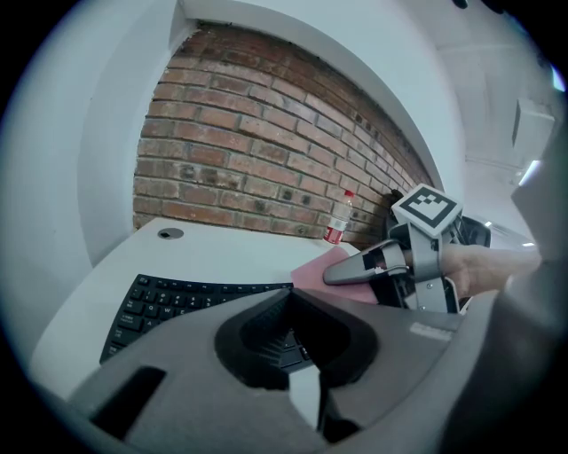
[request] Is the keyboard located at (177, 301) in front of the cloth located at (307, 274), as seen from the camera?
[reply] Yes
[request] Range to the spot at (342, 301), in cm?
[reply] 8.4 centimeters
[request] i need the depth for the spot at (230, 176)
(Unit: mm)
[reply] 377 millimeters
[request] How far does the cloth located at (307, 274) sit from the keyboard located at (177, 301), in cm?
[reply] 18.1 centimeters
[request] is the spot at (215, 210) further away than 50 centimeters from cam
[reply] No
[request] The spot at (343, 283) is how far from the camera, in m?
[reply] 0.157 meters
